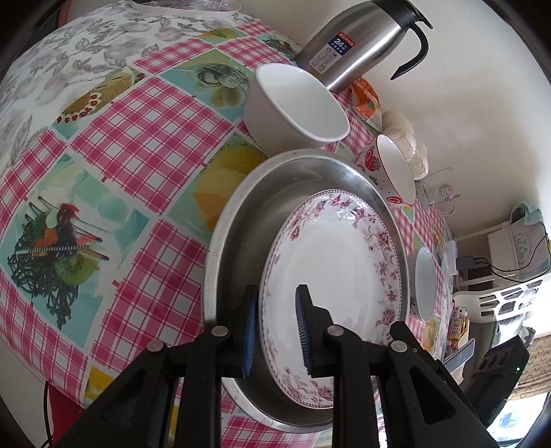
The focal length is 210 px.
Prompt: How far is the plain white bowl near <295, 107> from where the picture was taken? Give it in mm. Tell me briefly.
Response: Estimated at 237 millimetres.

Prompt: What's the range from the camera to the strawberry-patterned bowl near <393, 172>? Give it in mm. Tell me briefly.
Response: About 299 millimetres.

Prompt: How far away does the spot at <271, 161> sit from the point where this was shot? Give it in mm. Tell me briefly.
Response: The camera is 134 millimetres from the spot at <271, 161>.

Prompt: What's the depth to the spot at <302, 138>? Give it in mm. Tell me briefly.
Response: 169 millimetres from the camera.

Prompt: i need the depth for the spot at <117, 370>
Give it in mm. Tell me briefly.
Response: I'd say 98 millimetres.

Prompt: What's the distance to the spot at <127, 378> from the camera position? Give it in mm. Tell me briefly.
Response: 47 millimetres, roughly.

